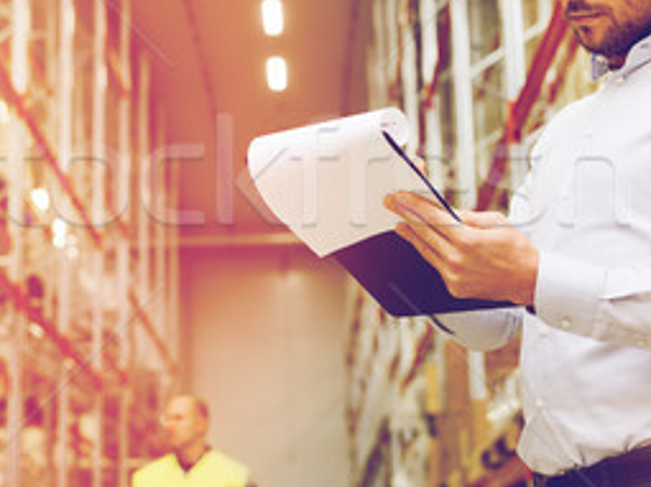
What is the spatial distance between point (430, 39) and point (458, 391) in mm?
3554

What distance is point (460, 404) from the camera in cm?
1001

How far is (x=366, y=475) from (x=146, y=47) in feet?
24.4

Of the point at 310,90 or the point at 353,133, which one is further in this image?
the point at 310,90

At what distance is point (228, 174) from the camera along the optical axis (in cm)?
2953

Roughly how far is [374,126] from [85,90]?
1889 centimetres

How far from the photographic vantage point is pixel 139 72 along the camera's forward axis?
70.6 feet

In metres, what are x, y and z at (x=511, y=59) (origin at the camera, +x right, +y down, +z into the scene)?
(0.95, -0.94, 7.78)

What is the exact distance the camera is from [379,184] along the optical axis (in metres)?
2.12

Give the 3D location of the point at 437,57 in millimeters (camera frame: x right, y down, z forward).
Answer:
(878, -1457, 11855)

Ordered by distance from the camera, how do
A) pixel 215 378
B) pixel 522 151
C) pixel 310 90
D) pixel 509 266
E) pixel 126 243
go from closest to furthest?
pixel 509 266
pixel 522 151
pixel 126 243
pixel 310 90
pixel 215 378

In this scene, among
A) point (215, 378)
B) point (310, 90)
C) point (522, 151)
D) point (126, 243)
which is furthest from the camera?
point (215, 378)

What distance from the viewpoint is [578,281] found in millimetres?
1999

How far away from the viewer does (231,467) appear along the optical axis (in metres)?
7.82

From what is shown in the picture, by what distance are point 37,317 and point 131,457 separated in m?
10.0

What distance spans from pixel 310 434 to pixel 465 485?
1797 cm

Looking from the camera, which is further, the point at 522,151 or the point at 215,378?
the point at 215,378

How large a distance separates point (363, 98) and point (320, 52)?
2.39m

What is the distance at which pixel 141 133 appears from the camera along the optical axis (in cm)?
2132

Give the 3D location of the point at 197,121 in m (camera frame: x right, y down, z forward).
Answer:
(-2.14, -2.05, 25.33)

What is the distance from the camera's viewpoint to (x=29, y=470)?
48.8ft

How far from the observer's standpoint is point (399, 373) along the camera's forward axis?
16540 millimetres

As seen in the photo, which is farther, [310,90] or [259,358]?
[259,358]
